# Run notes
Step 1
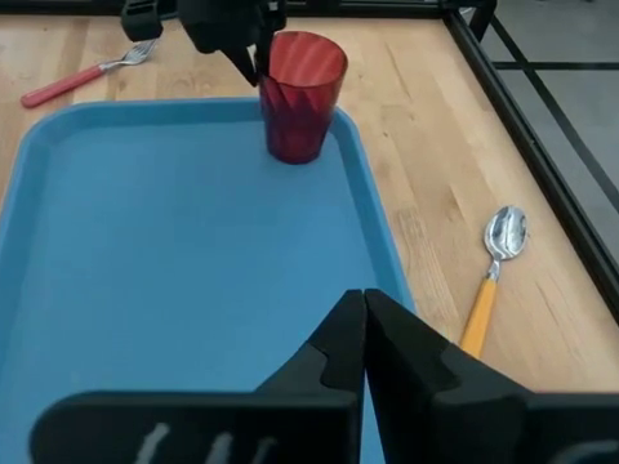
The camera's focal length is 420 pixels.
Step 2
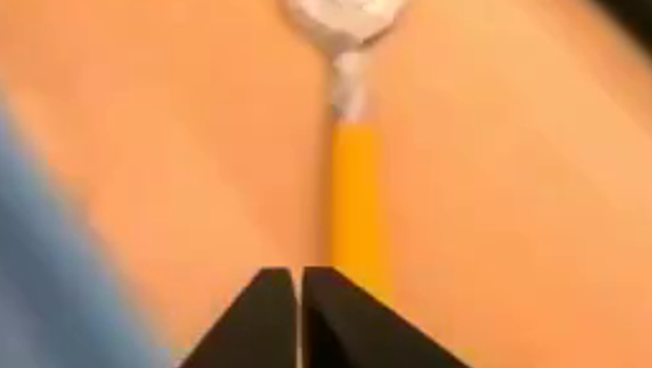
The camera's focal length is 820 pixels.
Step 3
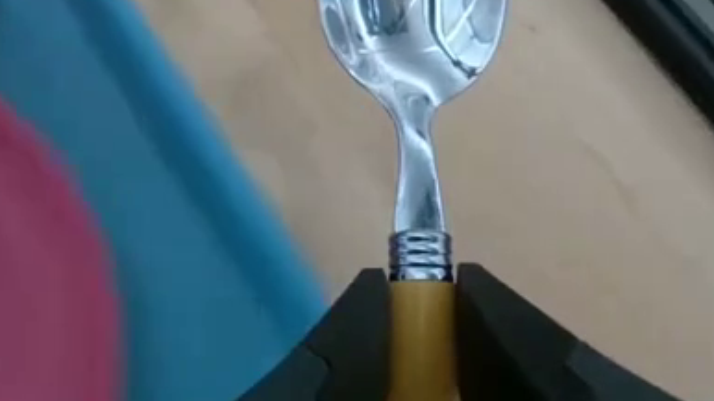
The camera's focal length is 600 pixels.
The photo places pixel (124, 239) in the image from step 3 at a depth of 21.9 centimeters.
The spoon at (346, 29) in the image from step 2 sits 25.5 centimeters from the camera.
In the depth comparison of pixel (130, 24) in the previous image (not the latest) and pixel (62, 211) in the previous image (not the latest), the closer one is pixel (62, 211) in the previous image (not the latest).
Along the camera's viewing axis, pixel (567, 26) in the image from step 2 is 28.8 centimeters out.
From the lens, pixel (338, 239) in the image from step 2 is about 22.0 centimeters away.
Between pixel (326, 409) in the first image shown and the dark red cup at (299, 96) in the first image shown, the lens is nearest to pixel (326, 409) in the first image shown.
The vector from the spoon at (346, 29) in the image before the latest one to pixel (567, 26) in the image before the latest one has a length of 8.1 centimeters.
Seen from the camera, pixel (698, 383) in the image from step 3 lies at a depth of 23.2 centimeters.
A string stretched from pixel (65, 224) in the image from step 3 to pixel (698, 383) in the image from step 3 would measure 23.7 centimeters.
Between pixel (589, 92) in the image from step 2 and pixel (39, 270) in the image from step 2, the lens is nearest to pixel (39, 270) in the image from step 2.
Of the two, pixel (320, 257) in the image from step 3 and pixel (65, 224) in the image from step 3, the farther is pixel (320, 257) in the image from step 3.
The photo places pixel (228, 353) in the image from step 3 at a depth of 21.0 centimeters.
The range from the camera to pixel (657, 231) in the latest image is 25.1 centimeters.
